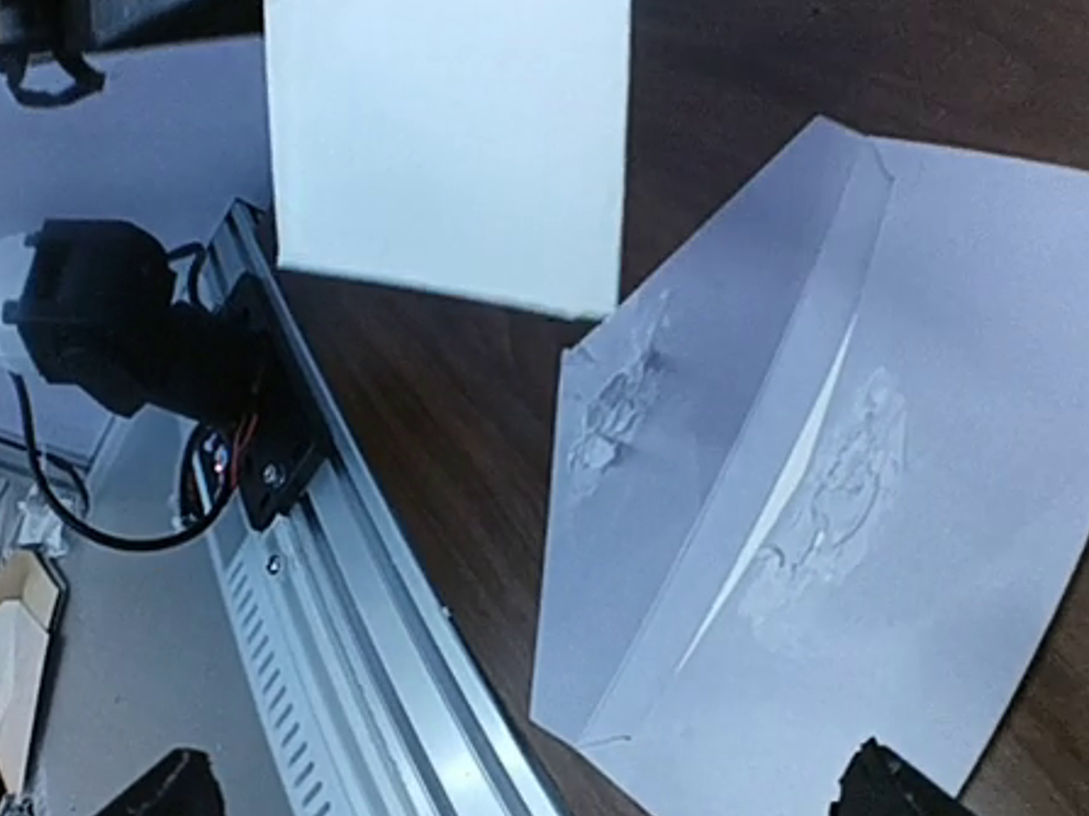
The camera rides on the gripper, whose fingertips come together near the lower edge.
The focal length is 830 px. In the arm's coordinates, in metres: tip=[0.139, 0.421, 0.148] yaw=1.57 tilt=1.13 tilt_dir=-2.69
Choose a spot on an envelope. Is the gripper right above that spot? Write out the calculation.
Envelope: at (836, 446)
Where the gripper would land: (896, 777)
Error right in the picture ≈ -0.002 m
Error up in the picture ≈ 0.092 m
Picture right, in the arm's axes = (cos(yaw), sin(yaw)) = (cos(1.57), sin(1.57)) = (0.001, 1.000)
Picture up, in the arm's axes = (-sin(yaw), cos(yaw)) = (-1.000, 0.001)
Move = error right · picture right + error up · picture up = -0.002 · (0.001, 1.000) + 0.092 · (-1.000, 0.001) = (-0.092, -0.002) m
New position = tip + move = (0.139, 0.421) + (-0.092, -0.002) = (0.047, 0.419) m
Distance to move = √((-0.092)² + (-0.002)²) = 0.092 m
Lined up (within 0.02 m)? 0.092 ≥ 0.02, so no
